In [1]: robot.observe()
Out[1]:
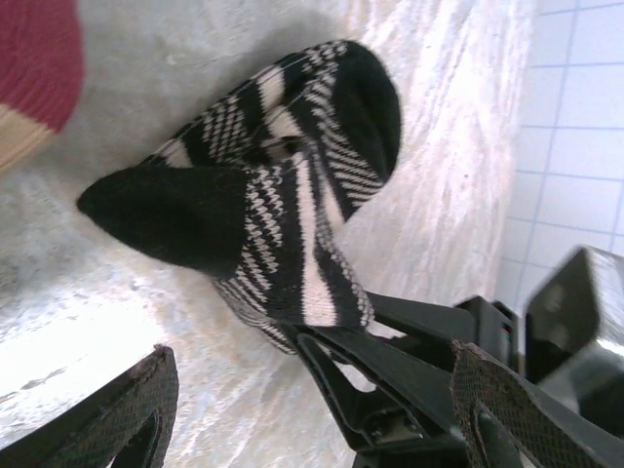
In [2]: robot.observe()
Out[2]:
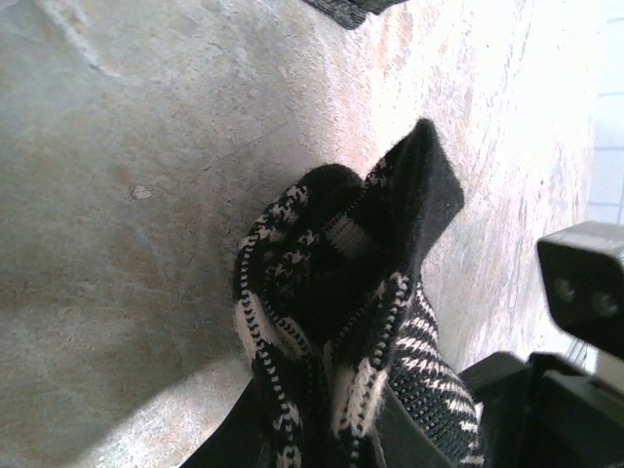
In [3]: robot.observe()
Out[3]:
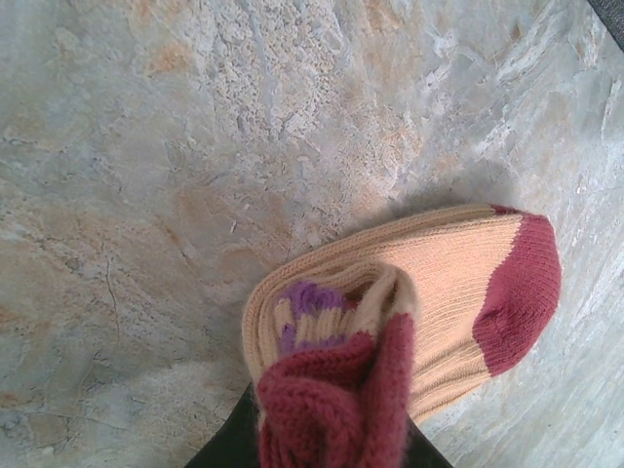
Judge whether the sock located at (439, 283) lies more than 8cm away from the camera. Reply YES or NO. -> YES
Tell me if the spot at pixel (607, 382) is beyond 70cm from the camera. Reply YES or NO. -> NO
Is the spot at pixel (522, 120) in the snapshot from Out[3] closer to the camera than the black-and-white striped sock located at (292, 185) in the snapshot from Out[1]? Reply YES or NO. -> NO
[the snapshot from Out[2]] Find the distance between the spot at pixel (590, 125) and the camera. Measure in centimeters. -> 38.9
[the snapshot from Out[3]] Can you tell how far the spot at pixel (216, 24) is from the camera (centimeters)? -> 7.3
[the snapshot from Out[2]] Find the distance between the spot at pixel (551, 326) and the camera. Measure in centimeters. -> 37.6
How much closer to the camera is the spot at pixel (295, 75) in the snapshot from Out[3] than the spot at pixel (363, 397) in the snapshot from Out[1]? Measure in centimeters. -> 9.0
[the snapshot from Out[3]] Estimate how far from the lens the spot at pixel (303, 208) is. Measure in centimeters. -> 9.8
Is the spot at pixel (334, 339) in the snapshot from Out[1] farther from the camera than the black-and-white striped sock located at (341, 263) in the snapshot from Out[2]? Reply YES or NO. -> YES
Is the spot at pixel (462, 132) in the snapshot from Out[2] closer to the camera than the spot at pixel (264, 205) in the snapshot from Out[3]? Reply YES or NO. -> NO
